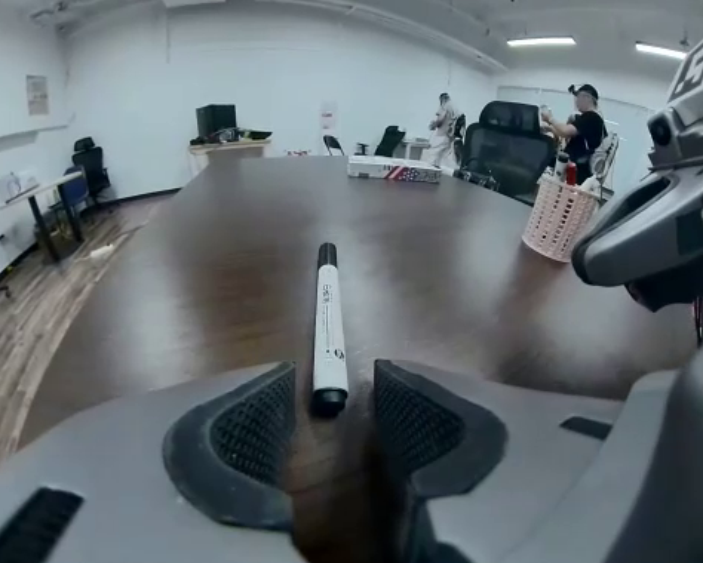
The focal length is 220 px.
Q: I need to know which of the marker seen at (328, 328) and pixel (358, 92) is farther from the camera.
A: Pixel (358, 92).
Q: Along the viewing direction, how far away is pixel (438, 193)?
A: 0.460 m.
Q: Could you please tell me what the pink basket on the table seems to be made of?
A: It seems to be made of plastic.
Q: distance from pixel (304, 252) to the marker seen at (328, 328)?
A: 0.110 m.
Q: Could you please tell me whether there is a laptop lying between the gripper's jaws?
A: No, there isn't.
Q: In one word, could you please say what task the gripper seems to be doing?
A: Grasping
